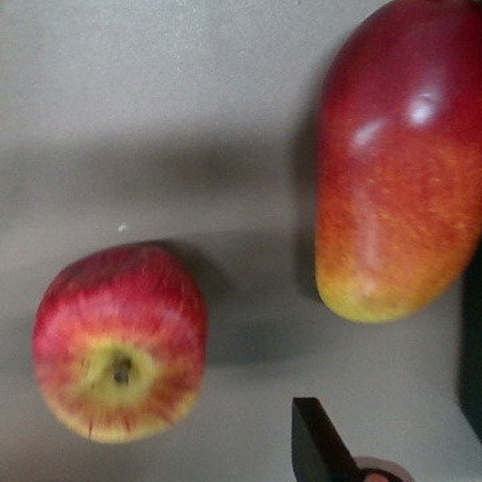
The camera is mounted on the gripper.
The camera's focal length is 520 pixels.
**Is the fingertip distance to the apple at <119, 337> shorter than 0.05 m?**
yes

